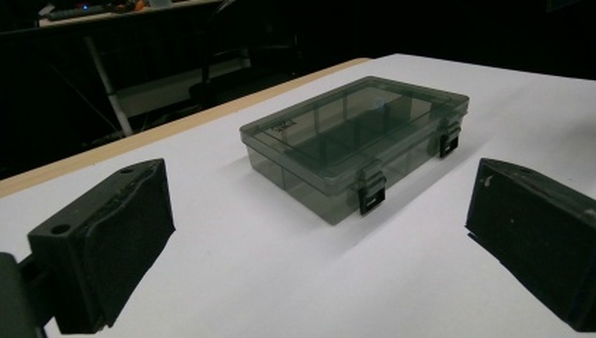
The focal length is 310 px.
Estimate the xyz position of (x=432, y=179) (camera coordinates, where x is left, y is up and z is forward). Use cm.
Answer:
(-12.5, -1.0, 28.3)

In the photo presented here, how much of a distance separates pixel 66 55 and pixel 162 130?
1385 mm

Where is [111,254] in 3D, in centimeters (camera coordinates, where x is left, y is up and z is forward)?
(4.0, -1.8, 6.5)

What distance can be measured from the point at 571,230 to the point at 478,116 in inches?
14.34

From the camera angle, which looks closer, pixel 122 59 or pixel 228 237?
pixel 228 237

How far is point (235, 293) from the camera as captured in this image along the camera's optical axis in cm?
20.2

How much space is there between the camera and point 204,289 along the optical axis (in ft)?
0.677

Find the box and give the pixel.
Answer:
[354,141]

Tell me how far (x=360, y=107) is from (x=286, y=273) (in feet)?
0.869

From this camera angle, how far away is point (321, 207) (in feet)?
0.808

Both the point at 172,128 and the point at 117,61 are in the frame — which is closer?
the point at 172,128

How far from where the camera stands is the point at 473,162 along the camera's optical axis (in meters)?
0.299

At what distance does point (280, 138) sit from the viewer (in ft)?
1.097

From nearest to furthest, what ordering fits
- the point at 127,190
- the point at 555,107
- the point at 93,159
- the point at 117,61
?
the point at 127,190
the point at 555,107
the point at 93,159
the point at 117,61

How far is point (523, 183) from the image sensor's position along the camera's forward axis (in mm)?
74

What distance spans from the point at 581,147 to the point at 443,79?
0.235 metres

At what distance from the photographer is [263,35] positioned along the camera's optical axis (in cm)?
110.9

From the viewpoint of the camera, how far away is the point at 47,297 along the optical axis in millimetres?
57
